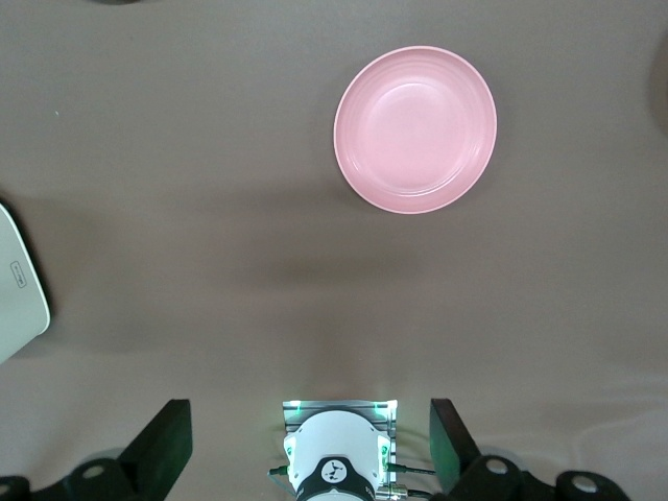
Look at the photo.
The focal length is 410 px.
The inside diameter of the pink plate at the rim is 7.3 inches.
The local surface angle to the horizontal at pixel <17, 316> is 85 deg.
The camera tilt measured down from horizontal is 68 deg.
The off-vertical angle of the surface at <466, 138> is 69 deg.
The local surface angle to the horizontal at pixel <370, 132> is 6 deg.
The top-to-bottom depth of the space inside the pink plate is 0.8 inches.
